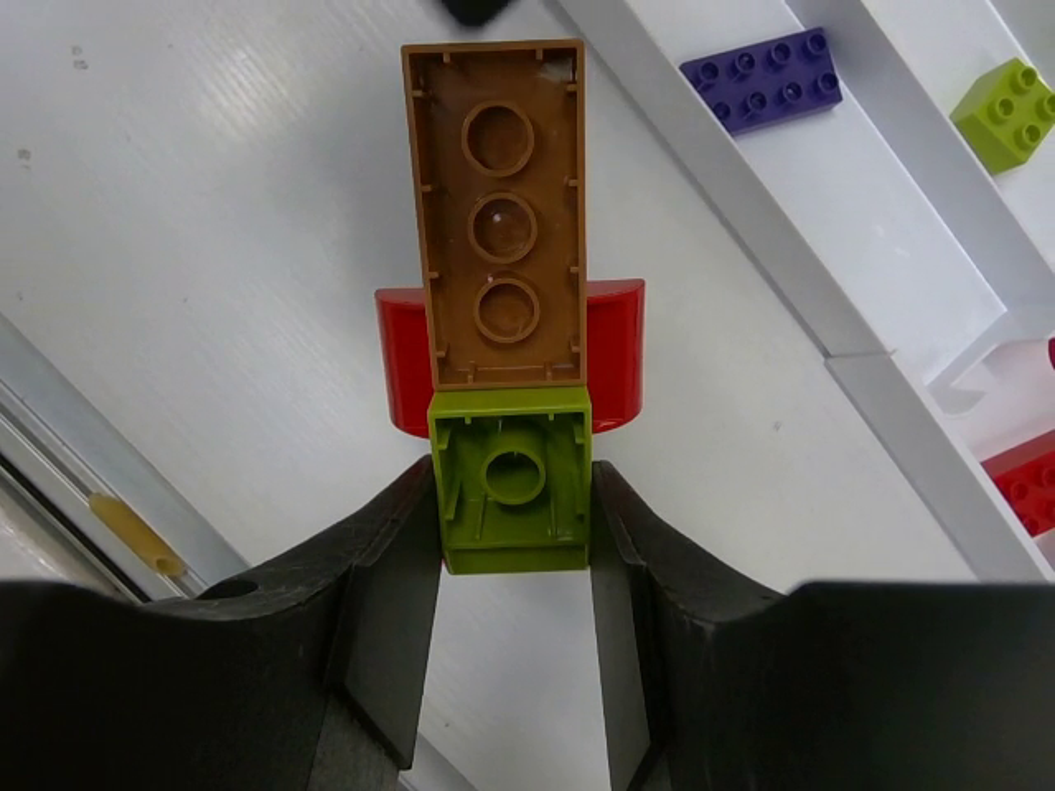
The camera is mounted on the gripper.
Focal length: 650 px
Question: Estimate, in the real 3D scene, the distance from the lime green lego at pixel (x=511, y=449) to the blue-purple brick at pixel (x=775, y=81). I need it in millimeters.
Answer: That's roughly 218 mm.

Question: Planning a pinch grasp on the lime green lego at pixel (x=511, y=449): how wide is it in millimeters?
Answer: The lime green lego at pixel (x=511, y=449): about 30 mm.

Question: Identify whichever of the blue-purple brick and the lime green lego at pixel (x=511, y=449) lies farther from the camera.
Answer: Farther: the blue-purple brick

